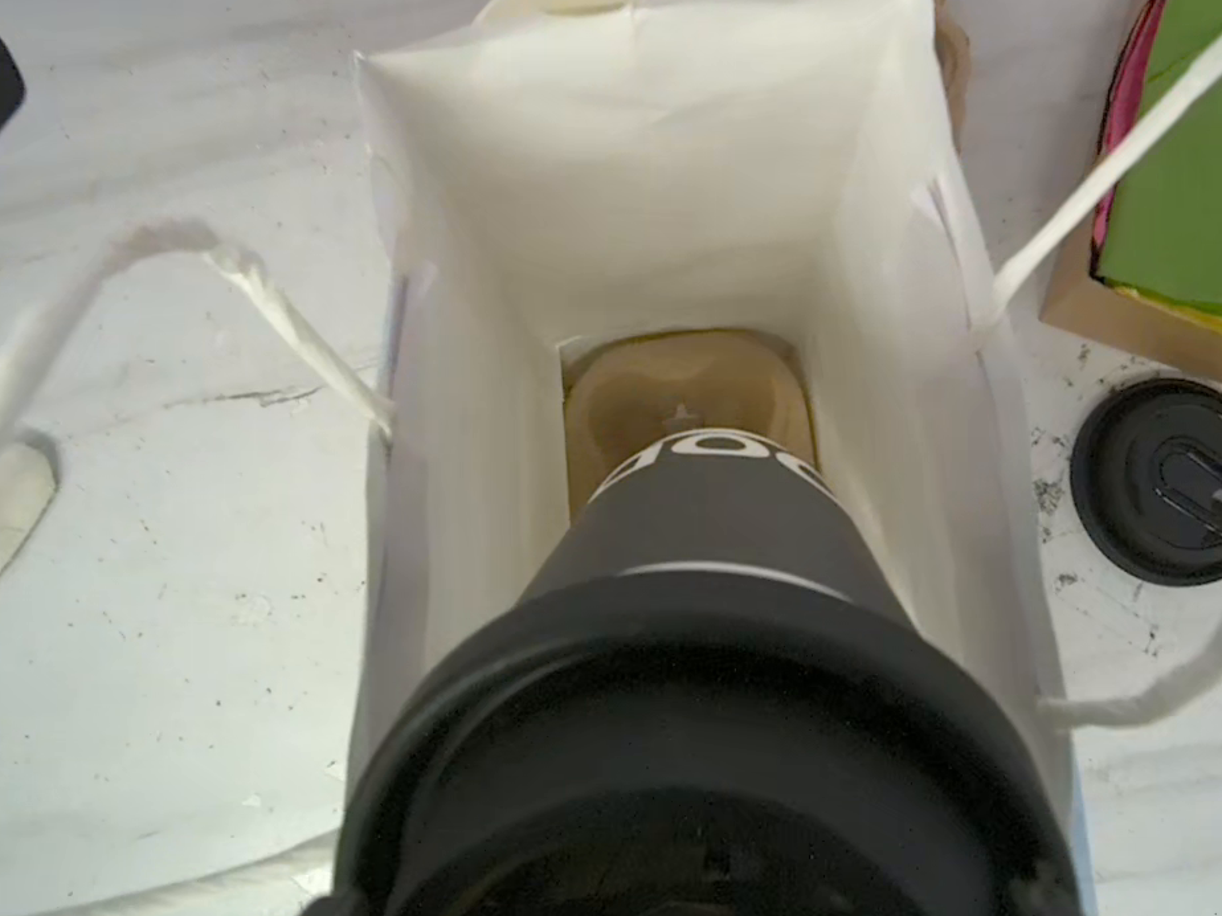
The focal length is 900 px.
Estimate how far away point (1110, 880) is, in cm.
38.6
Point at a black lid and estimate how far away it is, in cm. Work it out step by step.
Pixel: (1164, 448)
Opposite edges: (1144, 579), (1182, 377)
Apparent size = sqrt((1182 - 1144)**2 + (579 - 377)**2) = 206 px
Physical size ~ 8.7 cm
Depth = focal length * physical size / apparent size = 900 * 8.7 / 206 = 38.0 cm
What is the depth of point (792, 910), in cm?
8.1
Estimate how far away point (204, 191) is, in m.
0.46
